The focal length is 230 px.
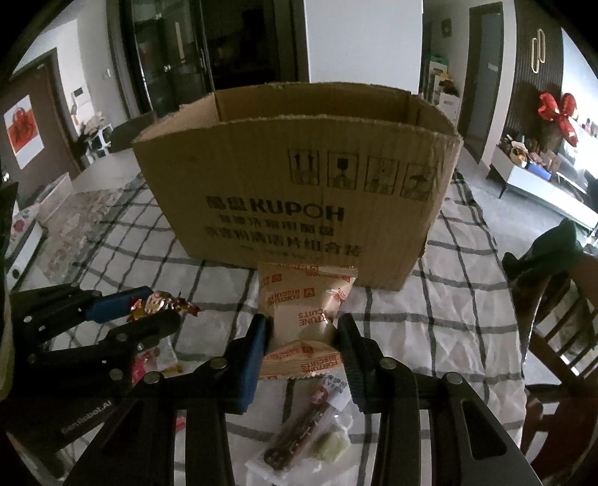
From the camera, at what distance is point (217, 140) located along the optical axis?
11.8 cm

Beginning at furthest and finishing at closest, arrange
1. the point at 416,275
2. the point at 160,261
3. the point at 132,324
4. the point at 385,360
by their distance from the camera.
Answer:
the point at 160,261
the point at 416,275
the point at 132,324
the point at 385,360

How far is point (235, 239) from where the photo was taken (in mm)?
195

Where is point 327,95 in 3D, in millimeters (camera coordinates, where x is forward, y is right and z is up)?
(199, 26, 171)

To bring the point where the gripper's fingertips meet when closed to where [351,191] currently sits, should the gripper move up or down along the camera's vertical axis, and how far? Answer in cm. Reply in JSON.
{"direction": "up", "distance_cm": 7.5}

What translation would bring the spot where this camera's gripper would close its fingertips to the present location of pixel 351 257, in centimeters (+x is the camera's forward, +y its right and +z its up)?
(4.7, 3.7, 3.6)

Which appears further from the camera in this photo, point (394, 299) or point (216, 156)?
point (394, 299)

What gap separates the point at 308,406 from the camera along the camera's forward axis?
137 mm

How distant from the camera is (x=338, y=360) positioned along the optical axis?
0.118m

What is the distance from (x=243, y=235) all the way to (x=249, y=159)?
0.243ft

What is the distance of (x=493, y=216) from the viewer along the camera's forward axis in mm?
1324

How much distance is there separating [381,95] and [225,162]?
0.176 m

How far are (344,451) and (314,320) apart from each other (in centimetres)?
10.6

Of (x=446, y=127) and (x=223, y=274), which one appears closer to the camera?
(x=446, y=127)

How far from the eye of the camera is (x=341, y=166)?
117mm

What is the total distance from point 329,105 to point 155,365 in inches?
12.16

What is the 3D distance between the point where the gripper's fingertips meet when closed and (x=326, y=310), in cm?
2.2

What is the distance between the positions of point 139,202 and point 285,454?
1.478 feet

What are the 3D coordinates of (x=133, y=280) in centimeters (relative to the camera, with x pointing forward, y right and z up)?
(23.2, -21.3, -2.9)

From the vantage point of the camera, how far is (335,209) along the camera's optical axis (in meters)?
0.142

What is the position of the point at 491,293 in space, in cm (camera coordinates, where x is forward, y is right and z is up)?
(18.6, 20.5, -3.9)

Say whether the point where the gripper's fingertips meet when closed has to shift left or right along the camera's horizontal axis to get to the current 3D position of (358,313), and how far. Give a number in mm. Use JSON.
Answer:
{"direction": "right", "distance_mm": 48}

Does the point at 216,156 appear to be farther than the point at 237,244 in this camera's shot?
No

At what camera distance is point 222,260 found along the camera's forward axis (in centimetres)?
22.9

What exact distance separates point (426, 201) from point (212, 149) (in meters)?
0.133

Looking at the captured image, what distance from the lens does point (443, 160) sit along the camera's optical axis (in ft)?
0.315

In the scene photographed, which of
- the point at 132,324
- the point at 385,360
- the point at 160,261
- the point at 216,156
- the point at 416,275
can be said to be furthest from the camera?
the point at 160,261
